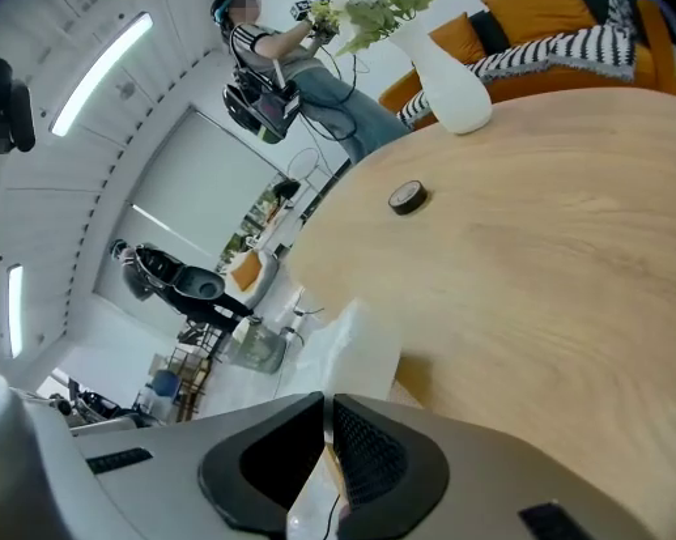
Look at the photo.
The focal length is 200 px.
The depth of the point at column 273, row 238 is 292 centimeters.
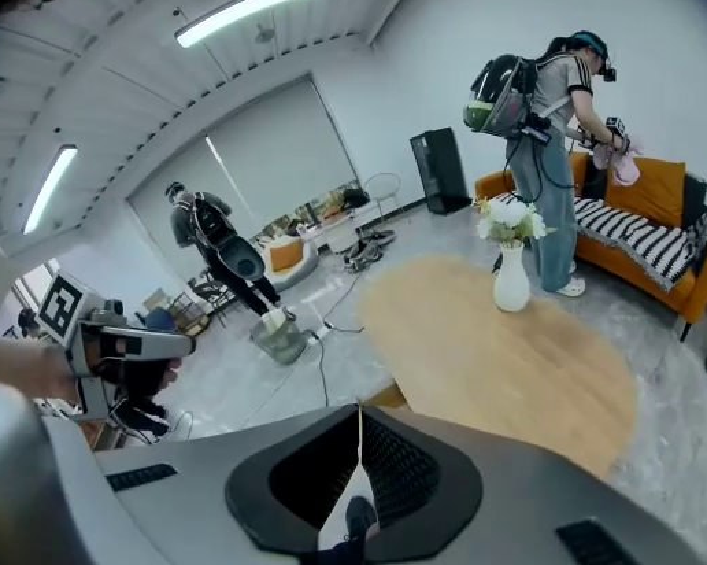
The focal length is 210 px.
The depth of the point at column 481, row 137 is 183 centimeters.
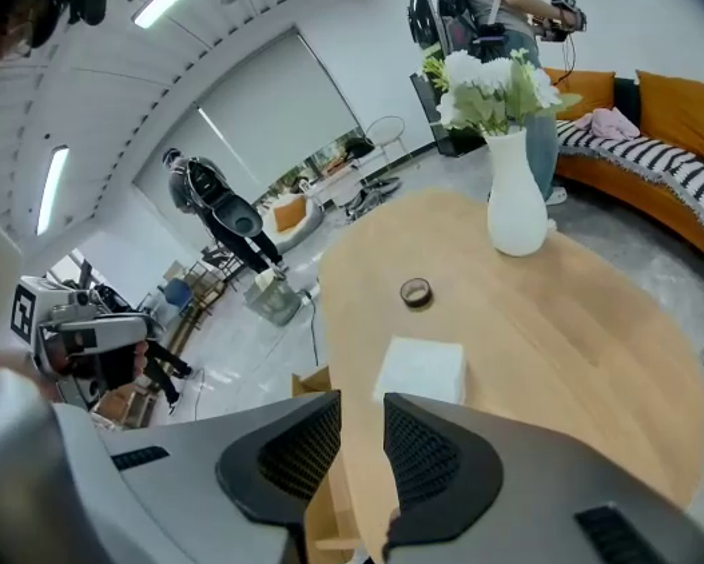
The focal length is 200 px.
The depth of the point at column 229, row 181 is 271 centimeters.
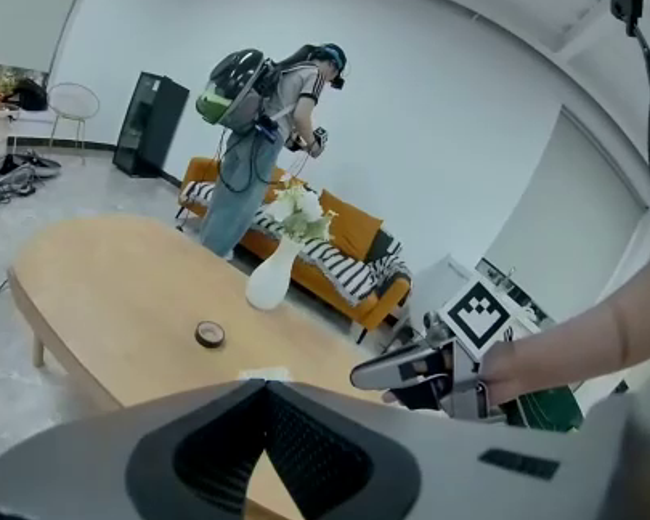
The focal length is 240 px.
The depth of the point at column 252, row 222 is 149 centimeters.
